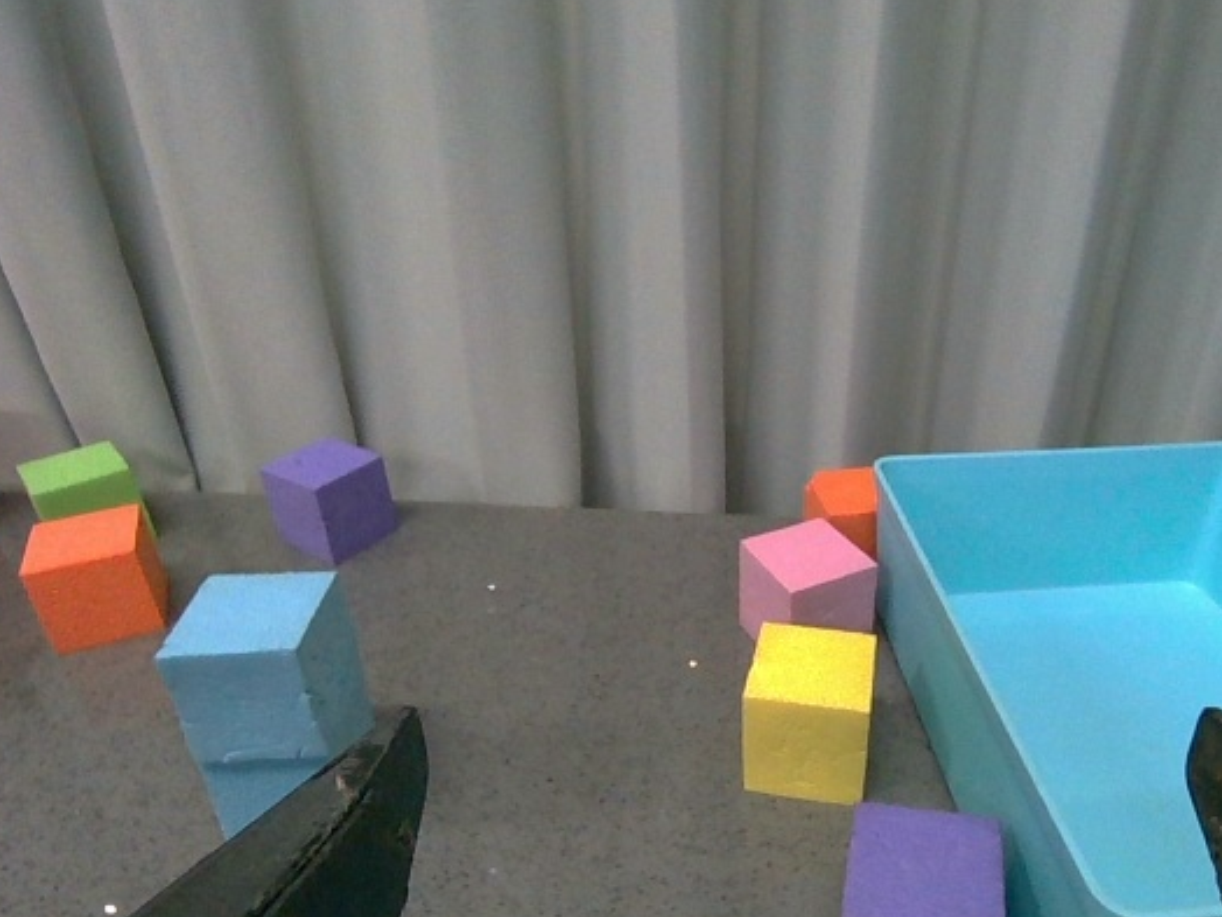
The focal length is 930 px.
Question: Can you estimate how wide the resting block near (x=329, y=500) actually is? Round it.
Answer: 8 cm.

